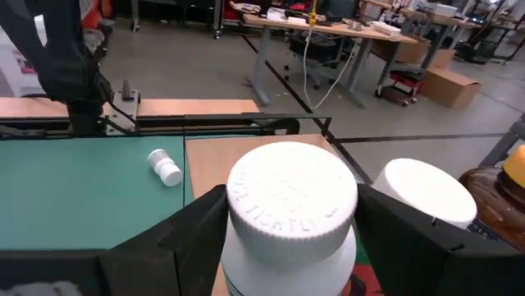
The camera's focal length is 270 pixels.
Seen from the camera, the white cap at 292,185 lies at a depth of 10.1 centimetres.
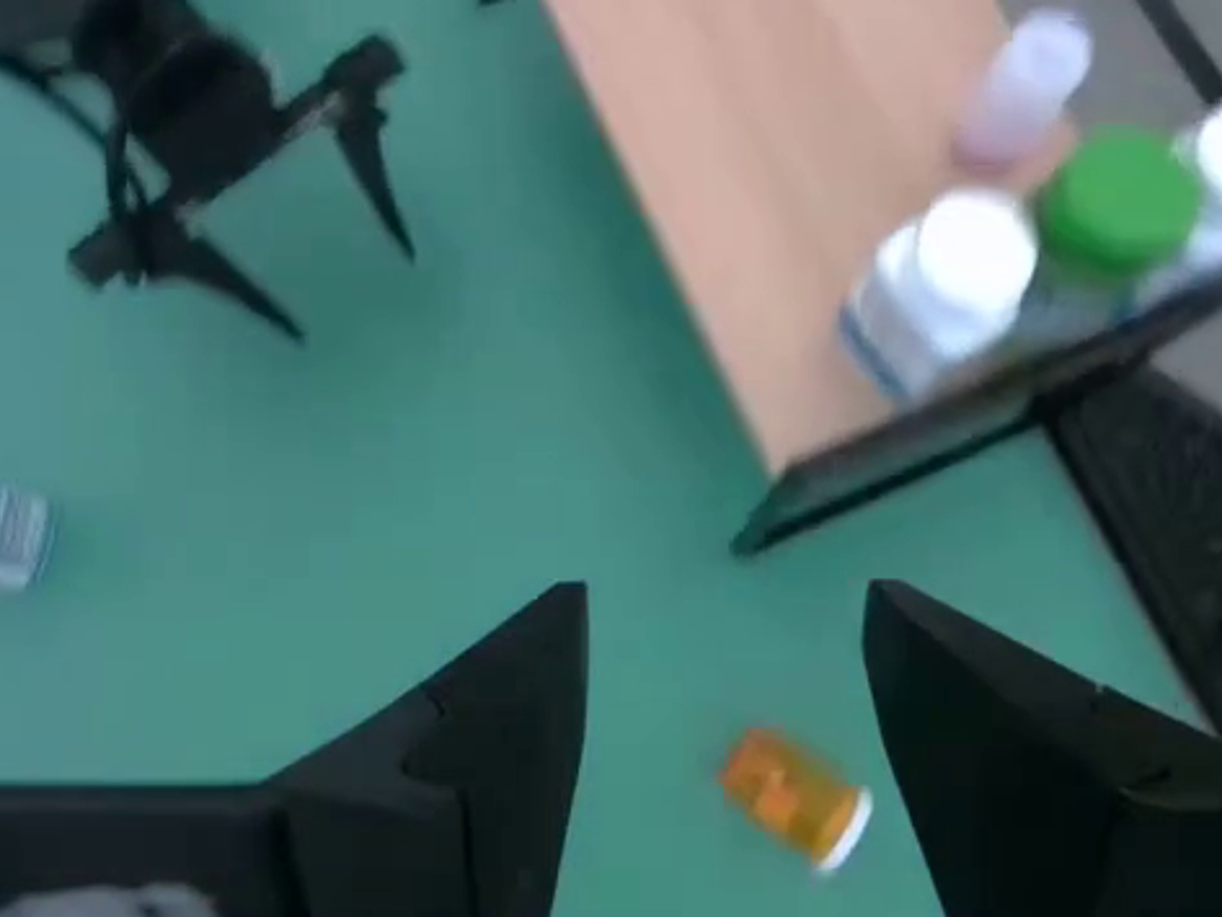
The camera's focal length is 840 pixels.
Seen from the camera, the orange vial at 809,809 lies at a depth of 40.1 centimetres.
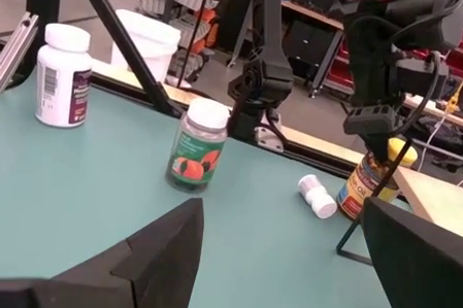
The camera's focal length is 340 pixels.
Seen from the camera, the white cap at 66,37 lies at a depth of 41.8 centimetres.
